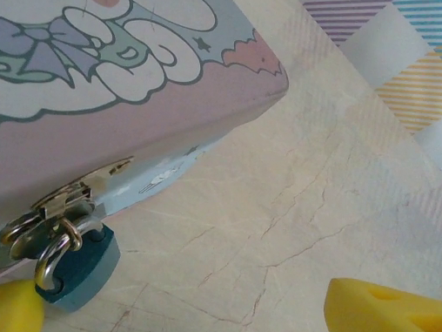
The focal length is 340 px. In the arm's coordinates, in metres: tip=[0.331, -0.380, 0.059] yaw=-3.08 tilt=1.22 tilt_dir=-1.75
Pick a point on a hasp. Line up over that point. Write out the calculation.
Hasp: pixel (72, 197)
Spot straight below the gripper: (120, 330)
Gap right in the picture ~ -0.038 m
Gap up in the picture ~ 0.009 m
Picture right, in the arm's axes = (cos(yaw), sin(yaw)) = (cos(-3.08), sin(-3.08)) = (-0.998, -0.062)
Picture up, in the arm's axes = (-sin(yaw), cos(yaw)) = (0.062, -0.998)
Move = gap right * picture right + gap up * picture up = -0.038 * (-0.998, -0.062) + 0.009 * (0.062, -0.998) = (0.038, -0.007) m
New position = tip + move = (0.331, -0.380) + (0.038, -0.007) = (0.369, -0.387) m
Distance to move = sqrt(0.038**2 + (-0.007)**2) = 0.039 m
Already lined up (within 0.02 m)? 0.039 >= 0.02, so no
